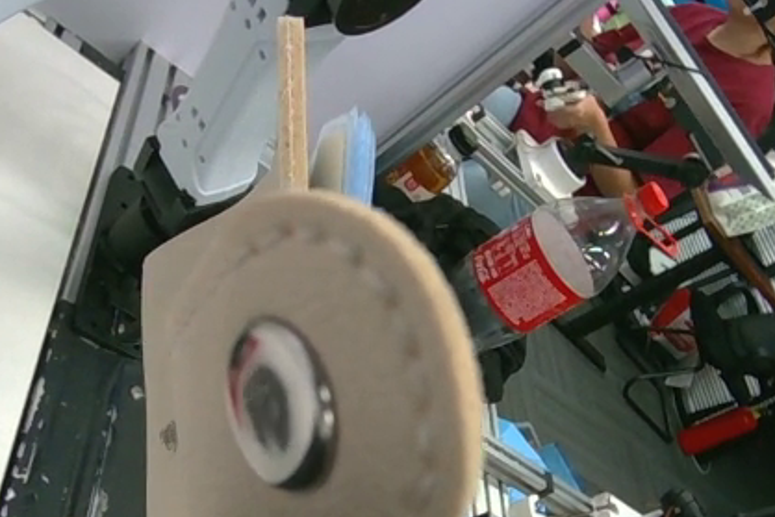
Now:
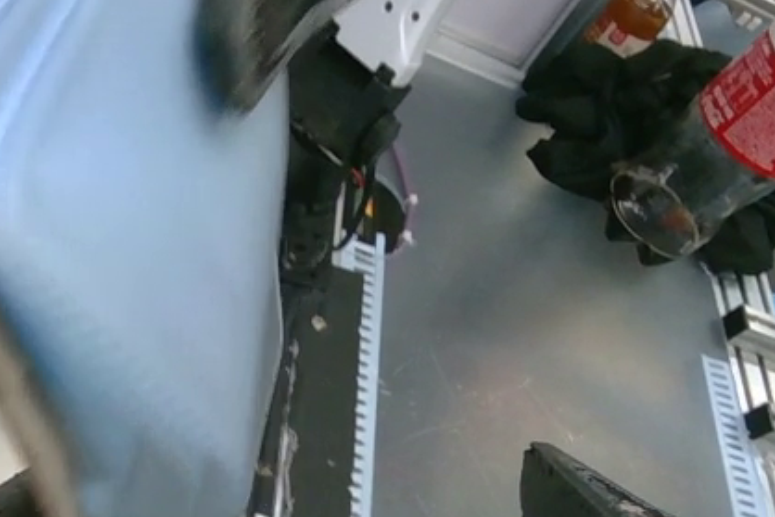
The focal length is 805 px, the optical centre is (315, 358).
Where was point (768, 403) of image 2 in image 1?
[488, 512]
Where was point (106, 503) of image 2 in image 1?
moved
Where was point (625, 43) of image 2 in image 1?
[416, 191]
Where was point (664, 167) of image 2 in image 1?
hidden
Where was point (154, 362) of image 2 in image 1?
moved
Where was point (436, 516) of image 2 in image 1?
out of view
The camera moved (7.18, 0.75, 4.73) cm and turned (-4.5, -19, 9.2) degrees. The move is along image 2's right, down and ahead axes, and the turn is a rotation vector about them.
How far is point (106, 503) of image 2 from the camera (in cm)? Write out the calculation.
Same point in image 1: it moved, so can't triangulate
Estimated depth ≈ 8.5 cm
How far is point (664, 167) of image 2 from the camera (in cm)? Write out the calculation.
Same point in image 1: hidden, so can't triangulate
Estimated depth ≈ 76.3 cm
